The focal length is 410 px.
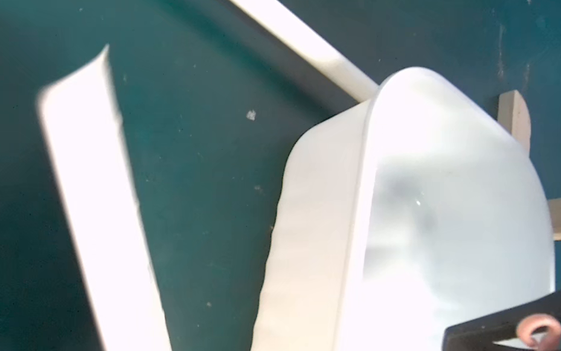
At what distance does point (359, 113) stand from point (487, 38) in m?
0.268

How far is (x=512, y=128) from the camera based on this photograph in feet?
1.305

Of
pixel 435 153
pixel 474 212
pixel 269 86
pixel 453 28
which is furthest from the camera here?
pixel 453 28

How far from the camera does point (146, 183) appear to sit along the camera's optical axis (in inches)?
6.89

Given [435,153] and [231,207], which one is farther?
[435,153]

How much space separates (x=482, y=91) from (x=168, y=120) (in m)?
0.301

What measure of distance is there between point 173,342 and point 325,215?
8.5cm

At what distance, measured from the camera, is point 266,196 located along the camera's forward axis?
0.733ft

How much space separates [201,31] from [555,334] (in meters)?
0.192

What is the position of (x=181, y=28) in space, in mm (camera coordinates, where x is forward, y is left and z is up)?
(198, 50, 68)

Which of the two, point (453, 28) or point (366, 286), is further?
point (453, 28)

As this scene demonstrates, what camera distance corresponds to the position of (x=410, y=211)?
0.976ft

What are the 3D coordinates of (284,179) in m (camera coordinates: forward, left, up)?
(0.225, 0.000, -0.003)

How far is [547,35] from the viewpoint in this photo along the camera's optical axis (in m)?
0.503

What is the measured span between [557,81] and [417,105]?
1.167 ft

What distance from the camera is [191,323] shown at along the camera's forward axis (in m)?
0.183

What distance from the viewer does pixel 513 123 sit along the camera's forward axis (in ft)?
1.316

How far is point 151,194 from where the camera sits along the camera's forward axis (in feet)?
0.579

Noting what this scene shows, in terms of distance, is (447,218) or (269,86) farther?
(447,218)

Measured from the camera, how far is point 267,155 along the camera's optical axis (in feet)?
0.744

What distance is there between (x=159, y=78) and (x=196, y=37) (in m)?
0.032

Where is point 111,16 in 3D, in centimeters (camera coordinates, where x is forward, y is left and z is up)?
(17.2, 7.7, 6.8)

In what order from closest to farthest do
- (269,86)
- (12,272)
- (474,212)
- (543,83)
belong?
1. (12,272)
2. (269,86)
3. (474,212)
4. (543,83)
